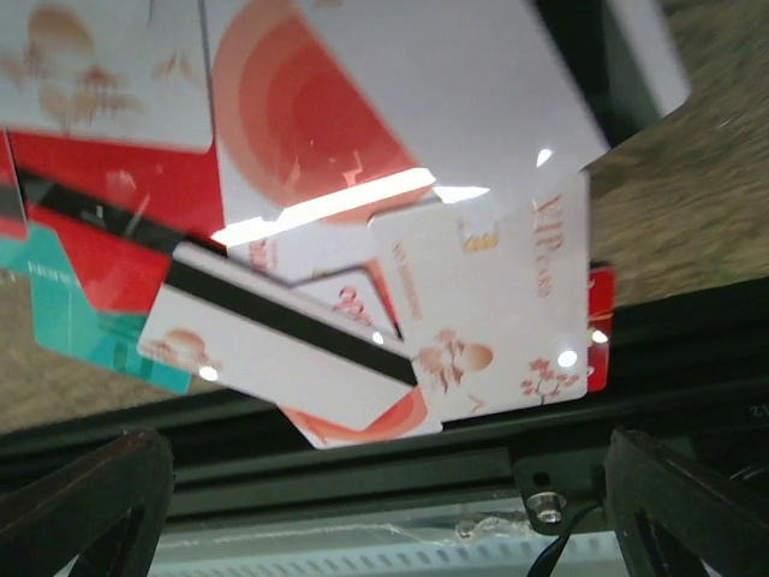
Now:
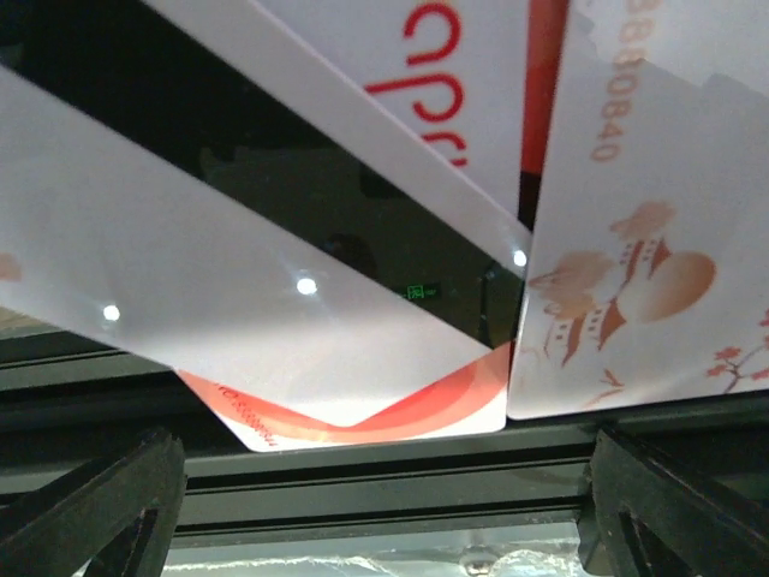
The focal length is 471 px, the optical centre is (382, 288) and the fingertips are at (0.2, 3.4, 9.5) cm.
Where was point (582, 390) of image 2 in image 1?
[463, 405]
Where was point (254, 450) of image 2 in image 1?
[316, 448]
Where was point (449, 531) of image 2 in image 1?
[447, 504]
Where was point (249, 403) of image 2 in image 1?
[310, 420]
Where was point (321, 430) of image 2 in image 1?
[349, 434]
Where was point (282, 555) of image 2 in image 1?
[343, 524]
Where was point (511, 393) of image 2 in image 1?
[431, 408]
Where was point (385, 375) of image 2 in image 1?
[369, 401]
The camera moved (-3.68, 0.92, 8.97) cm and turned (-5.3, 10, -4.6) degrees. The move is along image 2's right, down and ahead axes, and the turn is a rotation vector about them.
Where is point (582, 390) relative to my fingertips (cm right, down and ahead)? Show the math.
In image 1: (463, 405)
Lens distortion: small
With the camera's turn undone = (463, 405) rotated by (5.3, -10, 4.6) degrees = (372, 361)
Disparity in x = 372 - 582 = -210 px
Pixels from centre = 372 - 382 = -10 px
Depth = (focal length * move right - pixels from centre * move ahead) / disparity = (471 * (-3.68) - (-10) * 8.97) / (-210) = (-1733.28 - (-89.7)) / (-210) = -1643.58 / (-210) = 7.8 cm
Right of the camera = (x - centre x) * depth / focal length = (582 - 382) * 7.8 / 471 = 3.3 cm
Down from the camera = (y - centre y) * depth / focal length = (390 - 288) * 7.8 / 471 = 1.7 cm
From the fingertips = (right, down, depth) - fingertips = (3.3, 1.7, 7.8) - (0.2, 3.4, 9.5) = (3.1, -1.7, -1.7) cm
Would the fingertips close on that exact spot? no
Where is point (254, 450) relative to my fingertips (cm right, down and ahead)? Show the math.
In image 1: (316, 448)
Lens distortion: small
With the camera's turn undone = (316, 448) rotated by (5.3, -10, 4.6) degrees = (221, 397)
Disparity in y = 397 - 450 = -53 px
Pixels from centre = 397 - 288 = 109 px
Depth = (focal length * move down - pixels from centre * move ahead) / disparity = (471 * 0.92 - 109 * 8.97) / (-53) = (433.32 - 977.73) / (-53) = -544.41 / (-53) = 10.3 cm
Right of the camera = (x - centre x) * depth / focal length = (254 - 382) * 10.3 / 471 = -2.8 cm
Down from the camera = (y - centre y) * depth / focal length = (450 - 288) * 10.3 / 471 = 3.5 cm
From the fingertips = (right, down, depth) - fingertips = (-2.8, 3.5, 10.3) - (0.2, 3.4, 9.5) = (-3.0, 0.1, 0.8) cm
Would the fingertips close on that exact spot? maybe
